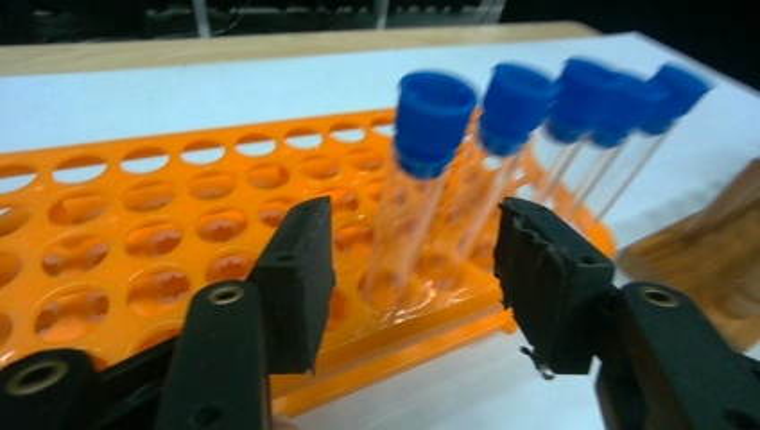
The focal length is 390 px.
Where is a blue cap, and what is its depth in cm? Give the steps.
Position in the image: (520, 94)
Edges: (501, 154), (529, 69)
Span in the image = √((529 - 501)² + (154 - 69)²) = 89 px
Actual span ≈ 2.1 cm
Distance = focal length × actual span / span in the image = 390 × 2.1 / 89 = 9.2 cm
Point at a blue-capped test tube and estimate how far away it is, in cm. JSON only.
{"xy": [436, 97], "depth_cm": 8.2}
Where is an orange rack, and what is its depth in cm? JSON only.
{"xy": [140, 219], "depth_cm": 14.0}
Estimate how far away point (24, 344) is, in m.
0.107
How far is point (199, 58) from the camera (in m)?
0.362
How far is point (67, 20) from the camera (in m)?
1.539
